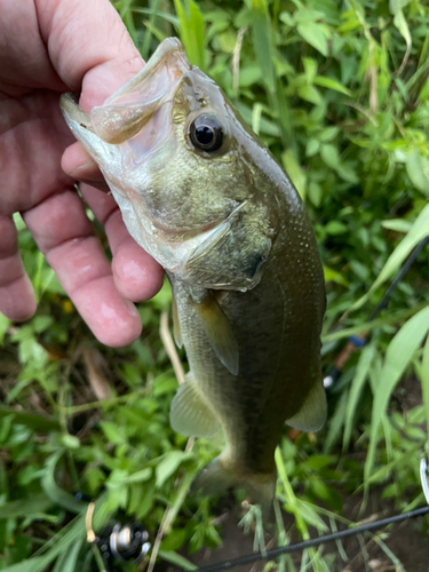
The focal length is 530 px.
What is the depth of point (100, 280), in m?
0.356
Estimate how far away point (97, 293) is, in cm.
35.2
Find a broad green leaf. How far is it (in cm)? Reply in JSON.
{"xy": [357, 390], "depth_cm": 42.5}
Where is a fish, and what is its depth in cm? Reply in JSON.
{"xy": [219, 261], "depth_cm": 28.6}
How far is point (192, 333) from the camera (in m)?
0.330
